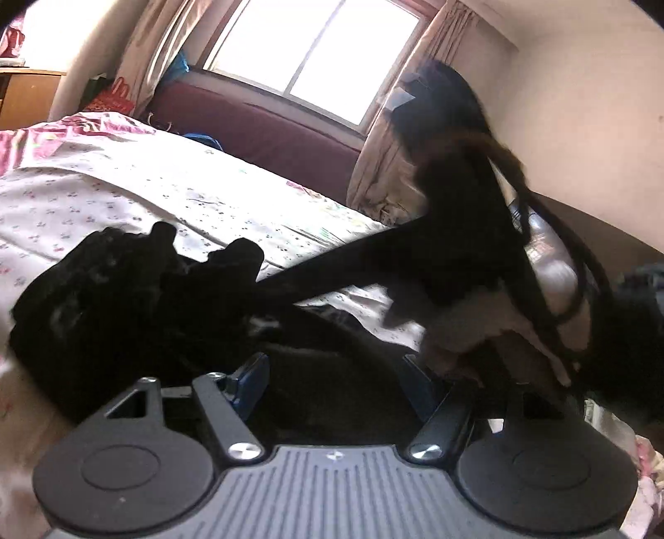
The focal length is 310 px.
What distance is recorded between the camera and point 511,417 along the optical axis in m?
0.067

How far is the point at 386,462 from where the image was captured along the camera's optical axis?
56 mm

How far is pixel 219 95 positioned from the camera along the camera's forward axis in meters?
1.756

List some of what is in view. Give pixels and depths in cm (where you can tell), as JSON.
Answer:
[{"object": "white cherry-print bed sheet", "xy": [125, 195], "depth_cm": 34.3}, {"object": "maroon headboard", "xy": [257, 129], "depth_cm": 188.6}, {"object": "person", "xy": [477, 323]}, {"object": "black pants", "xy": [125, 299]}]

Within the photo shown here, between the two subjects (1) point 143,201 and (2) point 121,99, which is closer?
(1) point 143,201

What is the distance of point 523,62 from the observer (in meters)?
1.606

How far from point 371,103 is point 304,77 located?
0.575 metres

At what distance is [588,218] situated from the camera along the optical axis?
103.6 cm

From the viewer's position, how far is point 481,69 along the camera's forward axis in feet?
6.053

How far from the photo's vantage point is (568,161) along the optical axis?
3.923ft

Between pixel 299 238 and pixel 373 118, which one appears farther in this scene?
pixel 373 118

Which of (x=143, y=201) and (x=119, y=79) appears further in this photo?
(x=119, y=79)

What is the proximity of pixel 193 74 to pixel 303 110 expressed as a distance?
896mm

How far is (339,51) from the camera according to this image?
1.918 metres

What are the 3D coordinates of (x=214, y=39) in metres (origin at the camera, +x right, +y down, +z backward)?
(-0.897, -1.863, -1.623)

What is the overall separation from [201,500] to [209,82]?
96.26 inches

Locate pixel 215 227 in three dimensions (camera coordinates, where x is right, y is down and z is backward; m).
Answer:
(-0.189, -0.097, -0.458)

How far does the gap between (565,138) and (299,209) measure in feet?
5.159
